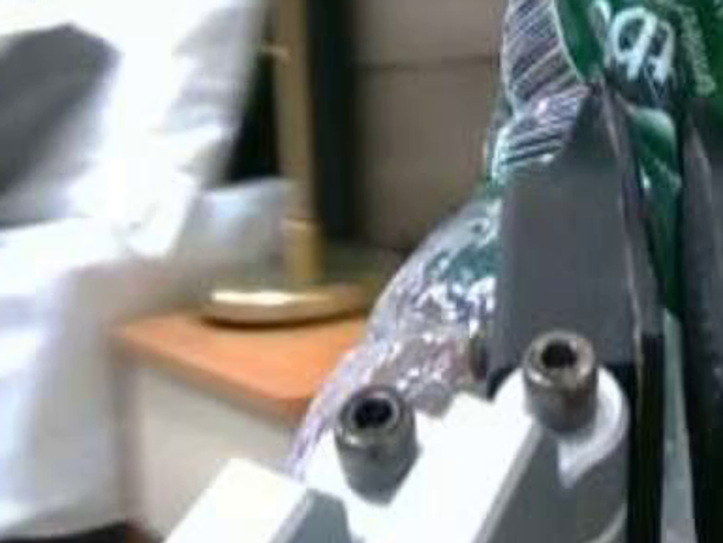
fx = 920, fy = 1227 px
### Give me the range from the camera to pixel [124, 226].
1031 millimeters.

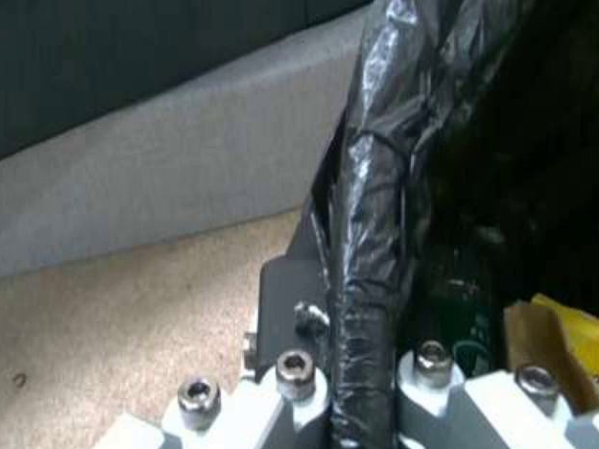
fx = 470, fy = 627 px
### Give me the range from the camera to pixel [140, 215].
572 millimeters.

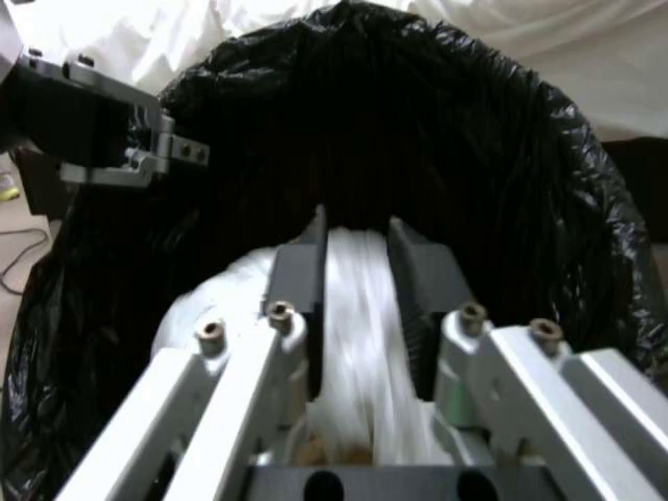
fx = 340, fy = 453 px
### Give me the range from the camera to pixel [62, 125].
141 millimeters.

